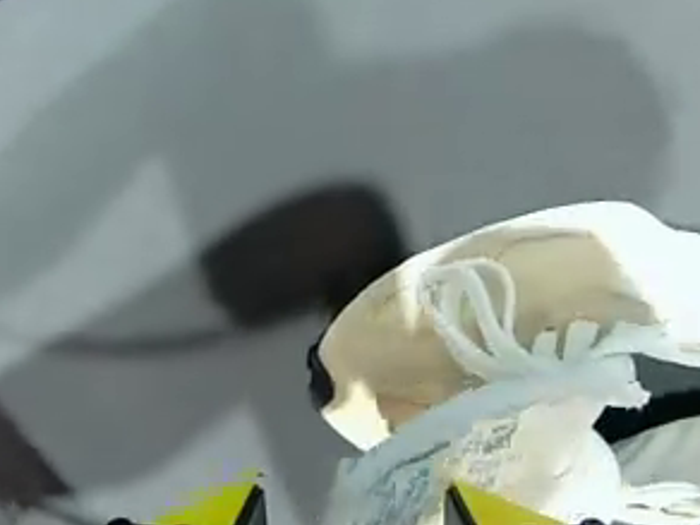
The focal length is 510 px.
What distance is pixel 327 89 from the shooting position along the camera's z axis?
23.5 centimetres

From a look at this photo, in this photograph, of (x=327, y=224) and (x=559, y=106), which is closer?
(x=559, y=106)

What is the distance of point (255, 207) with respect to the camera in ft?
0.810

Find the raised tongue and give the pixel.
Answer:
(399, 509)

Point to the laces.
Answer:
(468, 317)

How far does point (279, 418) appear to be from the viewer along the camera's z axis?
0.246 m

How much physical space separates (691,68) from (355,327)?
192 millimetres

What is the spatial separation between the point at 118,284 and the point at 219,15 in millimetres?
162

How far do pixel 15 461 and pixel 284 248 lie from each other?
0.964 ft

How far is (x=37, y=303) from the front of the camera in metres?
0.299

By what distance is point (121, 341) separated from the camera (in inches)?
10.85

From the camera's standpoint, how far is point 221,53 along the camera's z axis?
0.252 metres

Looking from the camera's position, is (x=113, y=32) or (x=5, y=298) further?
(x=5, y=298)

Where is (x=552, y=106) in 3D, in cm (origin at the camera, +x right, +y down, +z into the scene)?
(8.8, -7.0, 20.4)

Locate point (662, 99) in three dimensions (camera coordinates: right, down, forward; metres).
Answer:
(0.138, -0.076, 0.189)

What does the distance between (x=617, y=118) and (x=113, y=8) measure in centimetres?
30.2

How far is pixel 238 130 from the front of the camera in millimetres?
249

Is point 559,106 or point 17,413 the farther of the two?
point 17,413

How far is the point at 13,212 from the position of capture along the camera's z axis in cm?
30.8
